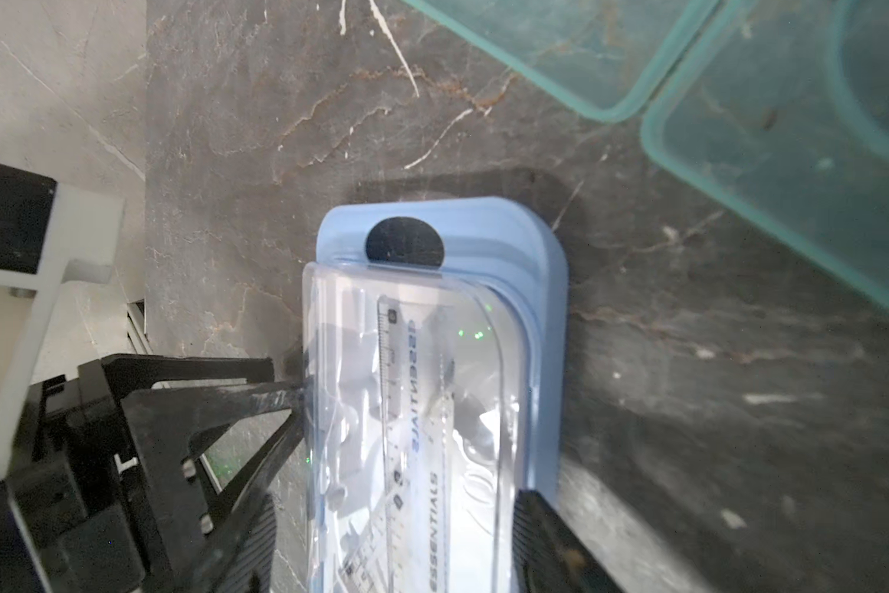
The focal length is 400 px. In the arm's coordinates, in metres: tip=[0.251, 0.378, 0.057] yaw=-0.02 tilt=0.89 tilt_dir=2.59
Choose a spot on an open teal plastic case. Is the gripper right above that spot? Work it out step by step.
Open teal plastic case: at (771, 80)
Going straight down, the gripper lands at: (458, 472)
Error right in the picture ≈ 0.058 m
Error up in the picture ≈ 0.087 m
Picture right, in the arm's axes = (cos(yaw), sin(yaw)) = (cos(-0.02), sin(-0.02)) = (1.000, -0.020)
Picture up, in the arm's axes = (-sin(yaw), cos(yaw)) = (0.020, 1.000)
Move = error right × picture right + error up × picture up = 0.058 × (1.000, -0.020) + 0.087 × (0.020, 1.000) = (0.060, 0.086) m
New position = tip + move = (0.251, 0.378) + (0.060, 0.086) = (0.311, 0.464) m
Length of the move = √(0.060² + 0.086²) = 0.105 m
Lined up (within 0.02 m)? 0.105 ≥ 0.02, so no
